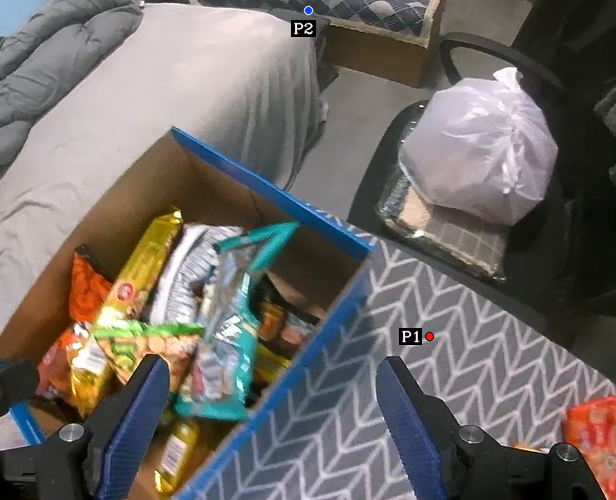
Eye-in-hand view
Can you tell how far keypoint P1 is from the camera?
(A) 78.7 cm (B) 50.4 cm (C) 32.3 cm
C

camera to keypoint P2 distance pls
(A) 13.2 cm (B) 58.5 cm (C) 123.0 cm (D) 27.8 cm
C

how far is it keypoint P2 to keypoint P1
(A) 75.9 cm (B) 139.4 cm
B

